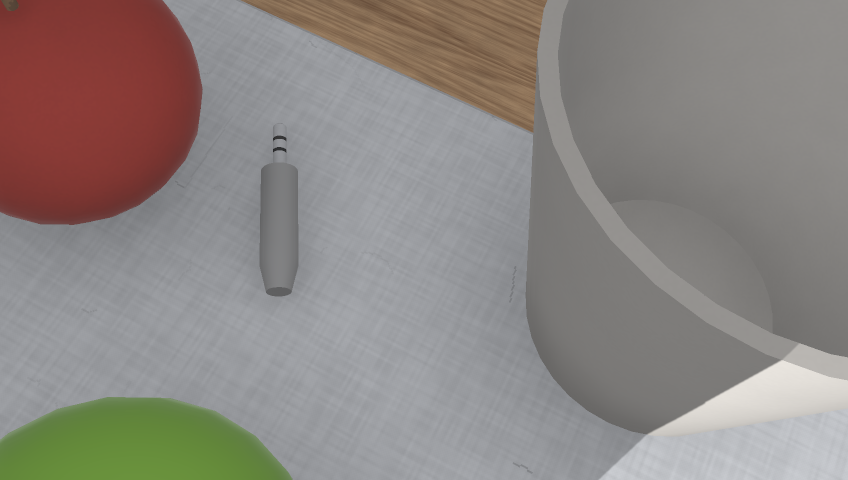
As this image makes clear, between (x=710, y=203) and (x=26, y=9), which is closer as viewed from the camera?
(x=26, y=9)

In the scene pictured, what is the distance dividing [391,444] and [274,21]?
0.413 feet

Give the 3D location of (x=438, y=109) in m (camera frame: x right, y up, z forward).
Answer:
(0.004, 0.036, 0.226)

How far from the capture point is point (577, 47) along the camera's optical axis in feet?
0.47

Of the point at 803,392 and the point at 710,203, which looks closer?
the point at 803,392

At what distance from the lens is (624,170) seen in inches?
7.88

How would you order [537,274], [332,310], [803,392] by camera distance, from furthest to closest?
[332,310] > [537,274] > [803,392]

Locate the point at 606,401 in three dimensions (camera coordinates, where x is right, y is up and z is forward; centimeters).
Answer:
(3.9, -3.4, 17.2)

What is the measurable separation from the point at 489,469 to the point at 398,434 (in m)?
0.02

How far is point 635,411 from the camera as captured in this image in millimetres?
166

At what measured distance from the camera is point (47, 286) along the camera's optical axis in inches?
7.82

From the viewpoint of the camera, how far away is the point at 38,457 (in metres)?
0.12

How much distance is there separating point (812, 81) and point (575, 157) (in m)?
0.09

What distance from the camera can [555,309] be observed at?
6.12 inches

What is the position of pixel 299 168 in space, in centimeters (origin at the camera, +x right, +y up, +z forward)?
(-3.3, 1.9, 21.6)

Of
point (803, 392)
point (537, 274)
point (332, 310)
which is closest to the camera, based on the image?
point (803, 392)

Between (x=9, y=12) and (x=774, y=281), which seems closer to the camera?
(x=9, y=12)

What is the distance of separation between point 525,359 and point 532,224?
0.178 feet

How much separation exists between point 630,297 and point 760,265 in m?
0.11

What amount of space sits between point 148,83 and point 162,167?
21mm

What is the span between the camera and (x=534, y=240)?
0.15 meters

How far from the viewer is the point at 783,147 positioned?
0.599 feet

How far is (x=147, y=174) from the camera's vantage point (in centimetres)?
18.1
